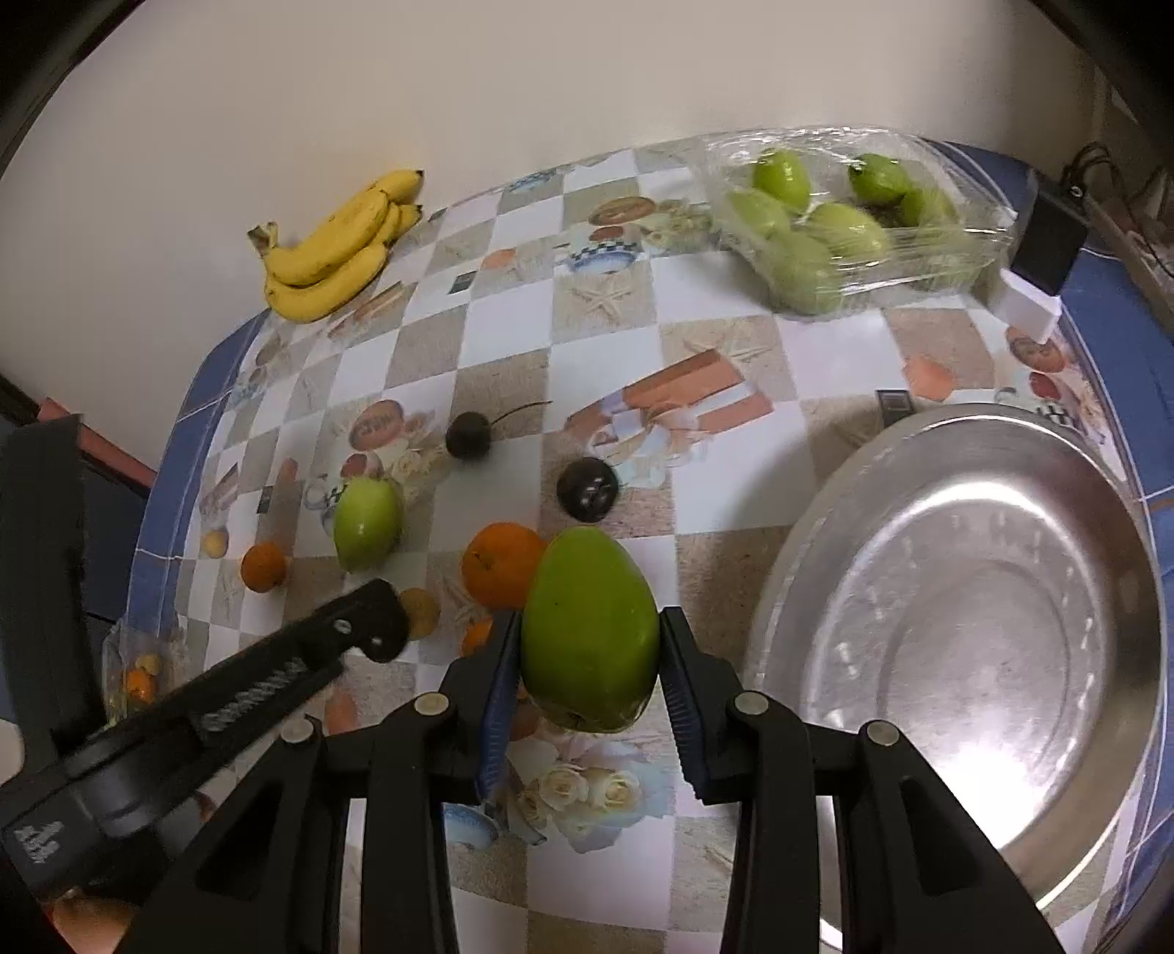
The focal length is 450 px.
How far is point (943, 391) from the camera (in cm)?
17.1
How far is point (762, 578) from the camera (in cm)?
17.6
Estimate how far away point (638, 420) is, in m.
0.221
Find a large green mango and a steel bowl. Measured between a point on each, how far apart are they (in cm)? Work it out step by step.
Large green mango: at (589, 632), depth ≈ 10.1 cm
Steel bowl: at (954, 624), depth ≈ 13.8 cm
Offset across the image ≈ 15.7 cm
Depth offset = 13.8 - 10.1 = 3.7 cm
Straight-line distance = sqrt(offset across the image^2 + depth offset^2) = sqrt(15.7^2 + 3.7^2) = 16.1 cm
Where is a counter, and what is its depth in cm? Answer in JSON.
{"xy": [617, 309], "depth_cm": 25.3}
